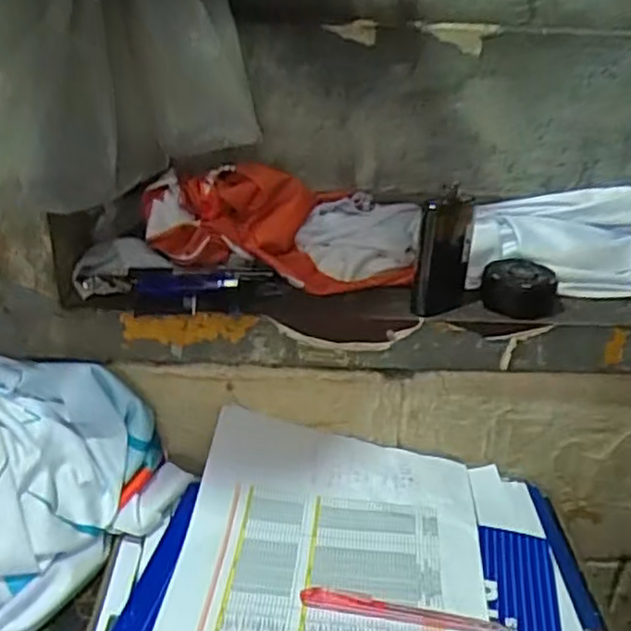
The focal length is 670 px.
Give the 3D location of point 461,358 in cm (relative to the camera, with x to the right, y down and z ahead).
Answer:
(11.7, 3.4, 54.0)

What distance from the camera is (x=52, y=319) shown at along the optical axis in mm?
509

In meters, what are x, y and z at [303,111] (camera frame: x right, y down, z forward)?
(-0.010, -0.160, 0.528)

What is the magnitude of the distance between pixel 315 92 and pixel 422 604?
14.96 inches

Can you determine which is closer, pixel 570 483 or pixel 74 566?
pixel 74 566

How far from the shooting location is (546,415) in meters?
0.58

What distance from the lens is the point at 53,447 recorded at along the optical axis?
51.7 cm

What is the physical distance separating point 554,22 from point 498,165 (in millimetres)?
112

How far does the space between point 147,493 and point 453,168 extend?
36.2 centimetres

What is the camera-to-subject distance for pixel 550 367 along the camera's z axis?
547 millimetres

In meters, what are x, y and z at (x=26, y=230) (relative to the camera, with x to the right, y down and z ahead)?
(-0.207, -0.061, 0.481)

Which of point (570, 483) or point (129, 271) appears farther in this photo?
point (570, 483)

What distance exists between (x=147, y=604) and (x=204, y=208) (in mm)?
296

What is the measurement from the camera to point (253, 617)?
0.44m

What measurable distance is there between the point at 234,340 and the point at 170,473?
12.6cm

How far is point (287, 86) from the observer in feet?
1.69

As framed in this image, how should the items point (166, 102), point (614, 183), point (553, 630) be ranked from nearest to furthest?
1. point (553, 630)
2. point (166, 102)
3. point (614, 183)

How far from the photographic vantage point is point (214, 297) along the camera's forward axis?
52.3cm

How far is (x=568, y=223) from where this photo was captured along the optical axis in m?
0.56

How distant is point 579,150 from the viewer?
549 millimetres

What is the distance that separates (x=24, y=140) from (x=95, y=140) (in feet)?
0.16

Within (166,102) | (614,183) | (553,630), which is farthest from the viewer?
(614,183)

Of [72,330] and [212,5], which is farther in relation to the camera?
[72,330]
